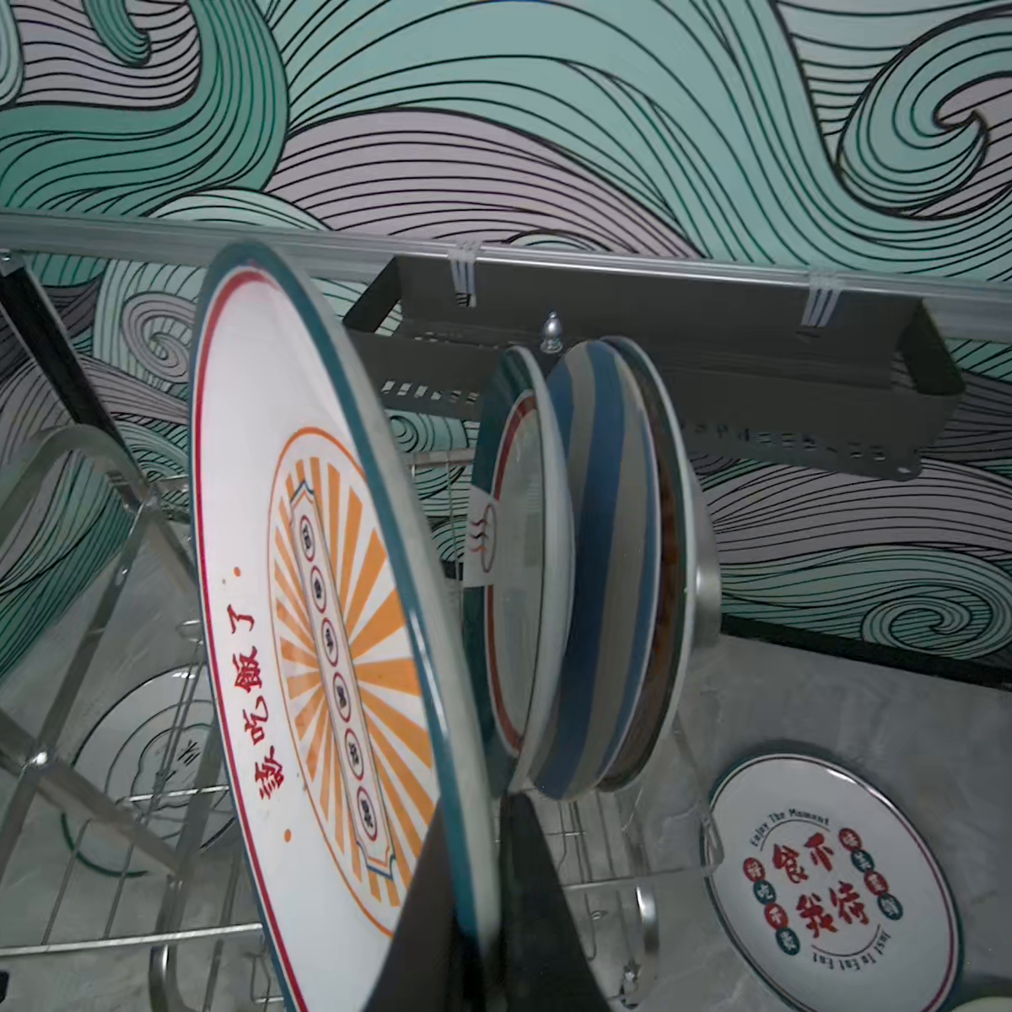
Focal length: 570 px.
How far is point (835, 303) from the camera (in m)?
0.417
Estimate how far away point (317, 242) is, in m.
0.509
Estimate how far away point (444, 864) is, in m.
0.073
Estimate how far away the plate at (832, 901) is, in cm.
46.4
